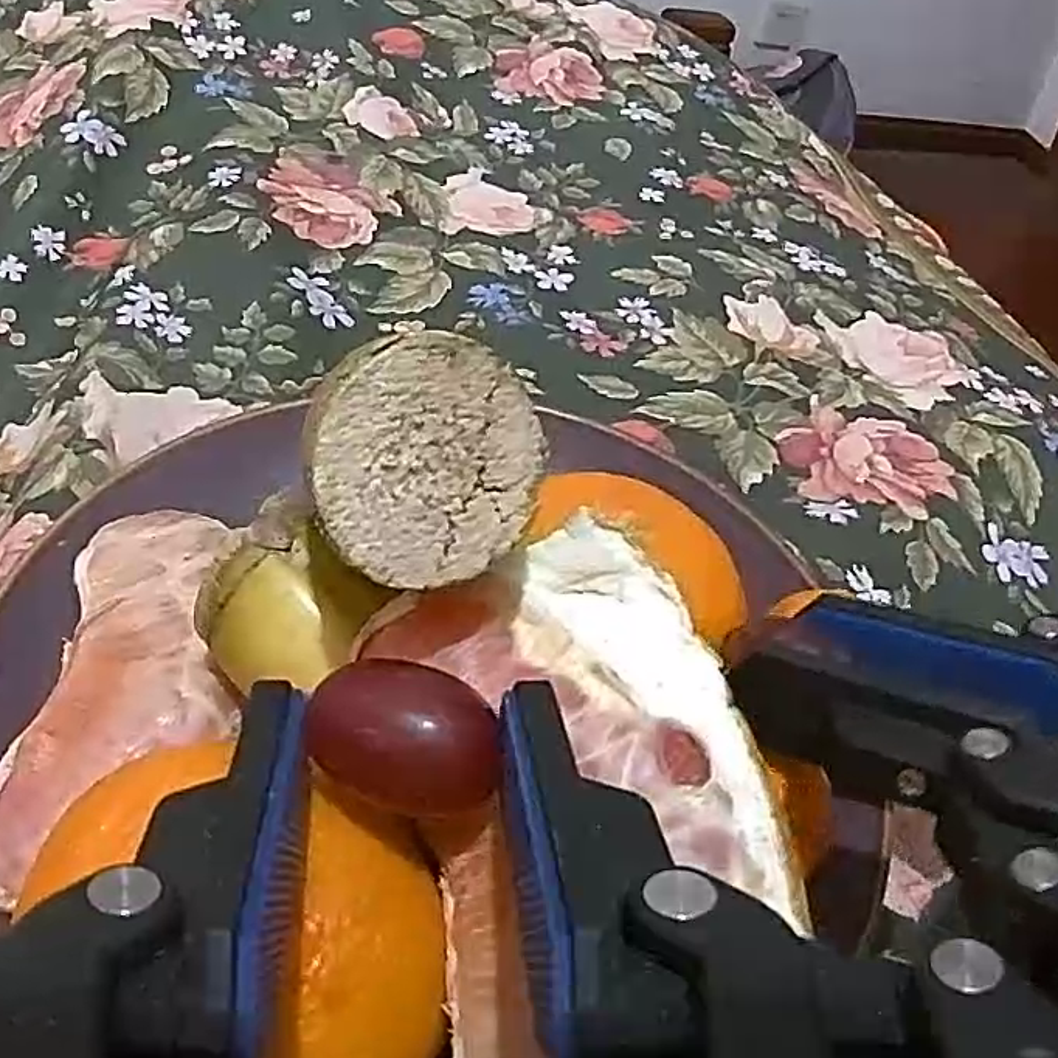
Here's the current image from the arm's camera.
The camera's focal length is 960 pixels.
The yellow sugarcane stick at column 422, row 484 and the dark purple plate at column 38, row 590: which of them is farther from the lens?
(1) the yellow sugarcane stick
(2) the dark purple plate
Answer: (2) the dark purple plate
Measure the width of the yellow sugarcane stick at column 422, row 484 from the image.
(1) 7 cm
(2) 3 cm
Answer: (2) 3 cm
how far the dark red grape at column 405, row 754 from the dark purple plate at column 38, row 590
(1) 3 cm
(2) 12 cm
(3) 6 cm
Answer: (2) 12 cm
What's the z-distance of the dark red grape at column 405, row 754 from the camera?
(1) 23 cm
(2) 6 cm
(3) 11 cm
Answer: (3) 11 cm
